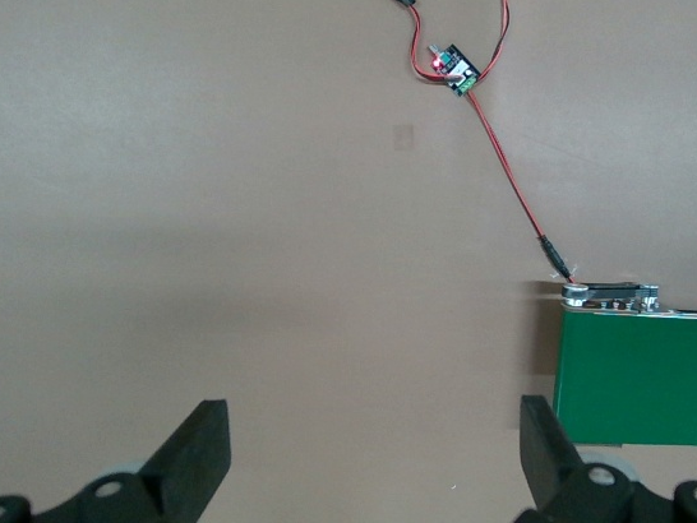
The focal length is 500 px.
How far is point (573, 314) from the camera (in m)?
0.54
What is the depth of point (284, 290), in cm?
57.9
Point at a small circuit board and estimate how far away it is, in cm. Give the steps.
Position in the image: (451, 63)
Opposite edges: (431, 45), (472, 86)
Apparent size = √((472 − 431)² + (86 − 45)²) = 58 px
Physical size ≈ 6.5 cm
Distance from the camera = focal length × physical size ÷ apparent size = 500 × 6.5 ÷ 58 = 56.0 cm
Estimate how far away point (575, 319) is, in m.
0.54
